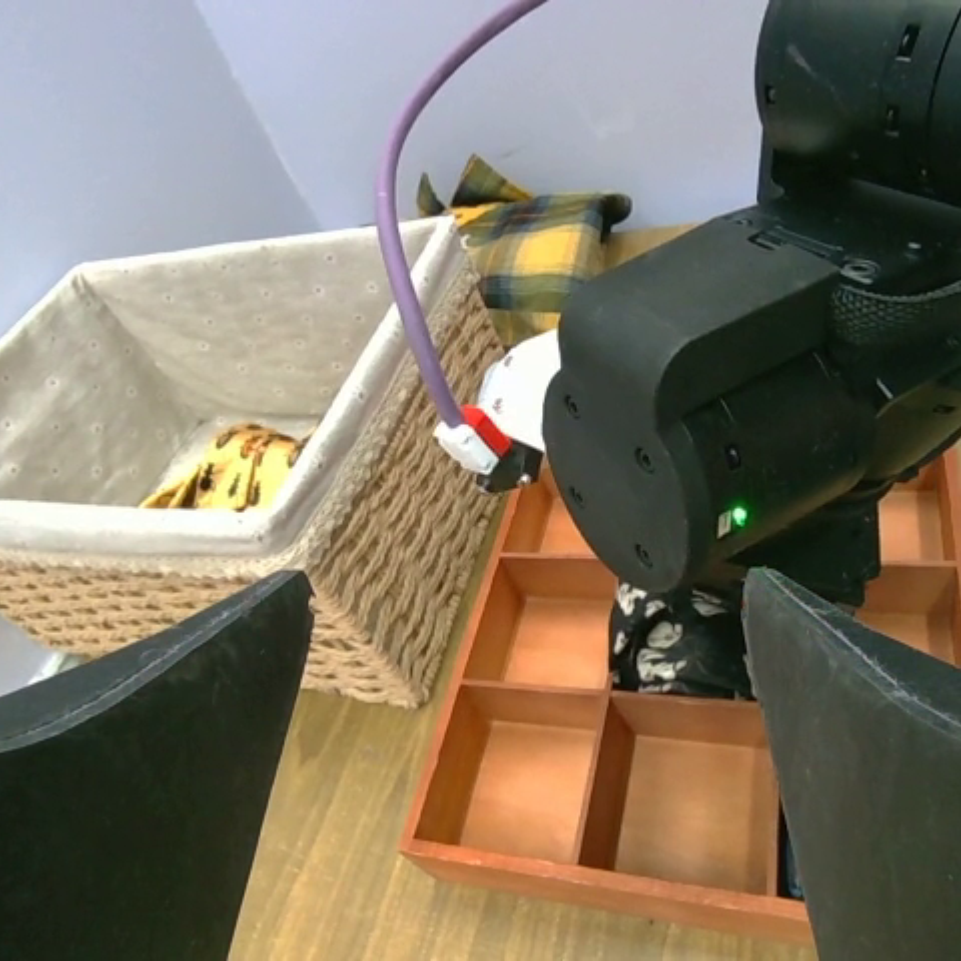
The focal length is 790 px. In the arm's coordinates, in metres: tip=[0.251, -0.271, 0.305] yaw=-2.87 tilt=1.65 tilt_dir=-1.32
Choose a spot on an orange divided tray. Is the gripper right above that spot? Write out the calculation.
Orange divided tray: pixel (559, 765)
Where the gripper would land: below the image
Offset right in the image ≈ -0.079 m
Offset up in the image ≈ 0.100 m
Image right, in the arm's axes = (cos(yaw), sin(yaw)) = (cos(-2.87), sin(-2.87)) = (-0.963, -0.268)
Image up, in the arm's axes = (-sin(yaw), cos(yaw)) = (0.268, -0.963)
Move = offset right × image right + offset up × image up = -0.079 × (-0.963, -0.268) + 0.100 × (0.268, -0.963) = (0.103, -0.075) m
New position = tip + move = (0.251, -0.271) + (0.103, -0.075) = (0.354, -0.346) m
Distance to move = √(0.103² + (-0.075)²) = 0.127 m
Lined up (within 0.02 m)? 0.127 ≥ 0.02, so no
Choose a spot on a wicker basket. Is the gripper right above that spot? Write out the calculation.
Wicker basket: pixel (377, 515)
Where the gripper would land: below the image
Offset right in the image ≈ -0.147 m
Offset up in the image ≈ 0.201 m
Image right, in the arm's axes = (cos(yaw), sin(yaw)) = (cos(-2.87), sin(-2.87)) = (-0.963, -0.268)
Image up, in the arm's axes = (-sin(yaw), cos(yaw)) = (0.268, -0.963)
Move = offset right × image right + offset up × image up = -0.147 × (-0.963, -0.268) + 0.201 × (0.268, -0.963) = (0.195, -0.154) m
New position = tip + move = (0.251, -0.271) + (0.195, -0.154) = (0.446, -0.425) m
Distance to move = √(0.195² + (-0.154)²) = 0.248 m
Lined up (within 0.02 m)? 0.248 ≥ 0.02, so no
